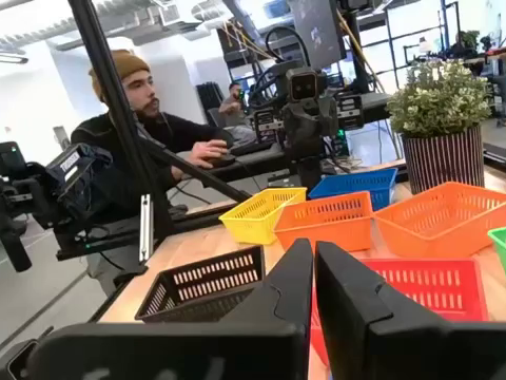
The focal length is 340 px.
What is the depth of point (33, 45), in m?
3.614
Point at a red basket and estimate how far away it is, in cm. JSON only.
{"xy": [441, 283], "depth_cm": 33.2}
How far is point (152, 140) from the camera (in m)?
0.750
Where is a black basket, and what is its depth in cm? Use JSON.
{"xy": [199, 285], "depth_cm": 48.6}
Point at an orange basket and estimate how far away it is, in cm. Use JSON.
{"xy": [450, 235], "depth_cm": 40.5}
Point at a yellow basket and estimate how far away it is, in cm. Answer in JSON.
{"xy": [249, 221], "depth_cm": 60.3}
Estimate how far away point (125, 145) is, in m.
0.718
